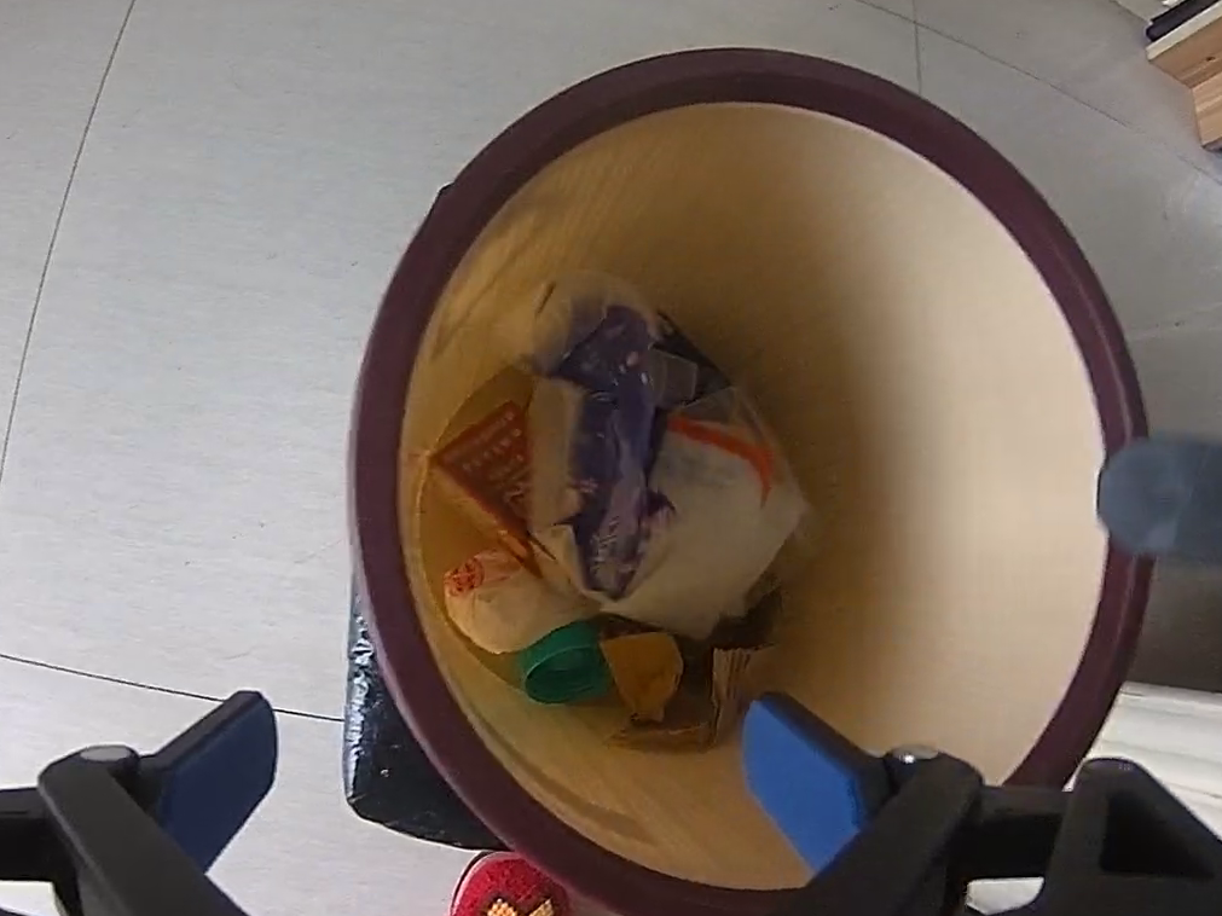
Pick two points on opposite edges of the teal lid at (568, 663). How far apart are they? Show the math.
True size ≈ 4.0 cm
Endpoints: (522, 676), (603, 654)
Size in the image = √((603 − 522)² + (676 − 654)²) = 84 px
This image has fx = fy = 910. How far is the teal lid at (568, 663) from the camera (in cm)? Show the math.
Distance = focal length × true size / size in the image = 910 × 4.0 / 84 = 43.3 cm
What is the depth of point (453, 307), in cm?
24.4
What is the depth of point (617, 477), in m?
0.365
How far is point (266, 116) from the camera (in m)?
0.704
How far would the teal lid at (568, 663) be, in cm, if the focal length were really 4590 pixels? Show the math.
Distance = focal length × true size / size in the image = 4590 × 4.0 / 84 = 218.6 cm
